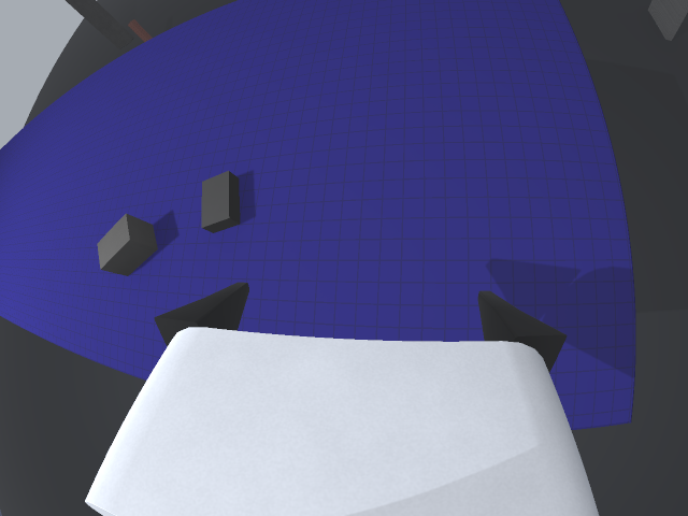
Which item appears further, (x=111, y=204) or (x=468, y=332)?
(x=111, y=204)

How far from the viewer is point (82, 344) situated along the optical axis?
13.16 inches

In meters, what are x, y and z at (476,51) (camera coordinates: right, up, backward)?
(0.117, 0.192, -0.257)

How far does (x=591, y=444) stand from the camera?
2.263 ft

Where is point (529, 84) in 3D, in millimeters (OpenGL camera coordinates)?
(155, 151, -235)

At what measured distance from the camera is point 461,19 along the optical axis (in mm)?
270

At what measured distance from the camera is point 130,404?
3.944 feet

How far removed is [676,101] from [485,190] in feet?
4.671

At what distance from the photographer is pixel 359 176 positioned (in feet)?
0.859

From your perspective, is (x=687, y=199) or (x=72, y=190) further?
(x=687, y=199)

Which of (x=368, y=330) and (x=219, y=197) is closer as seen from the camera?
(x=368, y=330)

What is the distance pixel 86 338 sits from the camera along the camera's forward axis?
33.3 cm

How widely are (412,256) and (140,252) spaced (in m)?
0.262

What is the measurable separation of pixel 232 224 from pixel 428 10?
292 mm

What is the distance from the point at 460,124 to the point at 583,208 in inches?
4.58

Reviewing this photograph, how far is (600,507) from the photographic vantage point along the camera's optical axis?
62.0 cm

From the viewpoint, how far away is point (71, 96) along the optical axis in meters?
0.529

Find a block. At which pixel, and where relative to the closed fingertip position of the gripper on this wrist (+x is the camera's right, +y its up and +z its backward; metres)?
(220, 202), offset (-0.113, 0.061, -0.135)
